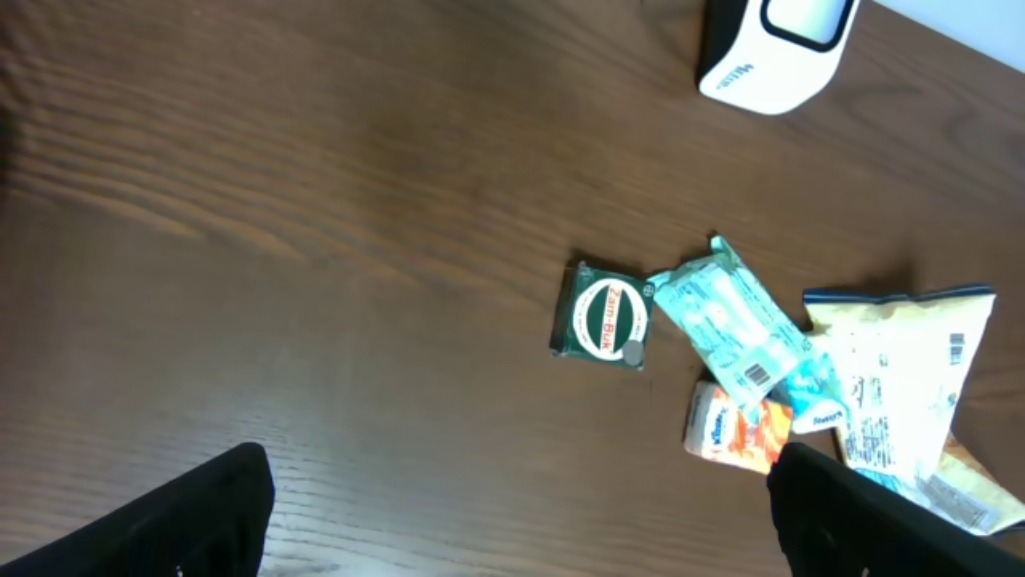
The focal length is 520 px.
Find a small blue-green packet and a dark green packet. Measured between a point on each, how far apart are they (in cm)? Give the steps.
Small blue-green packet: at (753, 347), depth ~ 37.4 cm
Dark green packet: at (602, 314), depth ~ 35.8 cm
Difference across the image ~ 11.4 cm
Depth difference = 37.4 - 35.8 = 1.6 cm
Straight-line distance = sqrt(difference across the image**2 + depth difference**2) = sqrt(11.4**2 + 1.6**2) = 11.5 cm
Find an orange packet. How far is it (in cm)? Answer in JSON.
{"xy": [739, 443], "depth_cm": 38.1}
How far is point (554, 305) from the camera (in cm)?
37.4
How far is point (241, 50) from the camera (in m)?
0.321
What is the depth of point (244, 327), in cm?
31.4
